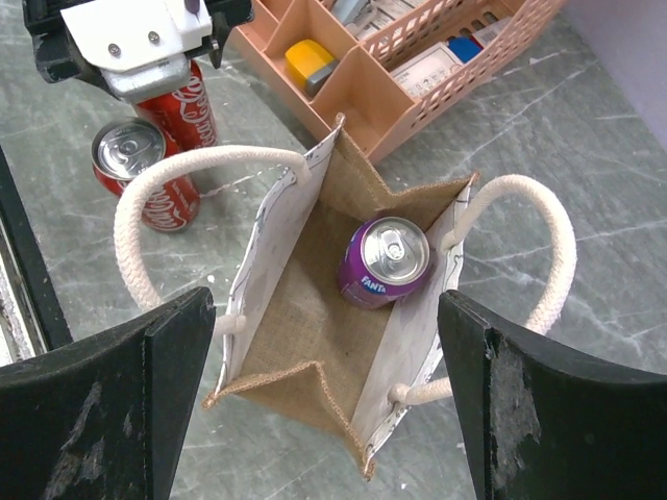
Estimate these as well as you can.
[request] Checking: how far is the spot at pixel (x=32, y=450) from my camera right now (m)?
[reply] 0.061 metres.
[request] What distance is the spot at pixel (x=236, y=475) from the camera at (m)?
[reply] 0.359 metres.
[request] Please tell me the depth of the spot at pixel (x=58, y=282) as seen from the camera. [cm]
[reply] 38.3 centimetres.
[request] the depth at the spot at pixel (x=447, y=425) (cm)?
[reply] 39.5 centimetres.
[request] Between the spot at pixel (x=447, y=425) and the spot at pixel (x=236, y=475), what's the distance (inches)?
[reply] 7.9 inches.
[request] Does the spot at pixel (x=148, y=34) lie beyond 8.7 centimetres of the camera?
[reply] Yes.
